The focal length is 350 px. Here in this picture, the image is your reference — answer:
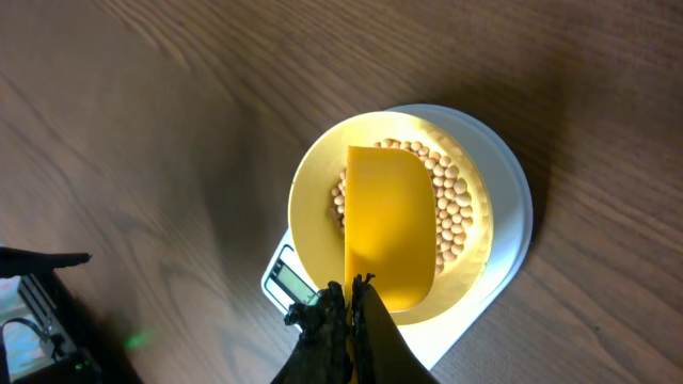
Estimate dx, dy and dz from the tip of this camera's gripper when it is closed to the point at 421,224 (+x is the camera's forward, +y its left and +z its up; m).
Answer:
(0.022, -0.028, 0.023)

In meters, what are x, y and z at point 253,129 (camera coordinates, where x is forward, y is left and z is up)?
(0.330, 0.081, 0.058)

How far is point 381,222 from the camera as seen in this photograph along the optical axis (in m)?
0.11

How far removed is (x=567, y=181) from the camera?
0.22 metres

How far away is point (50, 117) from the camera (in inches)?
19.41

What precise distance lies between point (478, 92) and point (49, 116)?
0.57 m

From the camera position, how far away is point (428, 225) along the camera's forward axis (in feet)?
0.38

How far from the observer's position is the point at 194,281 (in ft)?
1.24

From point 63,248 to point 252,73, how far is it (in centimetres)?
40.7

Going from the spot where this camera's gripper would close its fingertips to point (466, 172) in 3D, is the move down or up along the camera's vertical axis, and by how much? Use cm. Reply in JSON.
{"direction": "up", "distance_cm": 4.4}

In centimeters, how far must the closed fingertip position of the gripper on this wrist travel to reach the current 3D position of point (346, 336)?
2.3

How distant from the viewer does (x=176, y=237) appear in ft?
1.27

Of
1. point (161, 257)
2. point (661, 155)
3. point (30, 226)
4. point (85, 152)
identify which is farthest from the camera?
point (30, 226)

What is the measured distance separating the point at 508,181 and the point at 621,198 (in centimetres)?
7.4

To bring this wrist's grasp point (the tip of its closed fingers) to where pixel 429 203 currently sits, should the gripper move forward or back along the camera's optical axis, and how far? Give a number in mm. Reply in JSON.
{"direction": "forward", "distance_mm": 24}

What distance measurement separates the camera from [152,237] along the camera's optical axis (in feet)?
1.33

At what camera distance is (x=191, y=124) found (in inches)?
14.43

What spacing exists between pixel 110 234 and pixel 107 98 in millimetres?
172

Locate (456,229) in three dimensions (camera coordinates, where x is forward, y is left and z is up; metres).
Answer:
(0.207, -0.071, -0.024)

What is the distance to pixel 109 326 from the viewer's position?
454 mm

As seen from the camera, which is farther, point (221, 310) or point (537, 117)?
point (221, 310)

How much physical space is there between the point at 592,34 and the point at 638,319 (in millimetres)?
176

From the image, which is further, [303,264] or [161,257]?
[161,257]

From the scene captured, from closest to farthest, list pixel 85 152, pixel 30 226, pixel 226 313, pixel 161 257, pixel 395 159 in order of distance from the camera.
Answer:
pixel 395 159 < pixel 226 313 < pixel 161 257 < pixel 85 152 < pixel 30 226

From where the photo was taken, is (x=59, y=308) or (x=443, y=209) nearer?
(x=443, y=209)

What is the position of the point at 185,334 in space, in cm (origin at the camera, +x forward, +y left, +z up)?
(38.9, 17.3, -16.3)

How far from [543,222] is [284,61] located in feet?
0.80
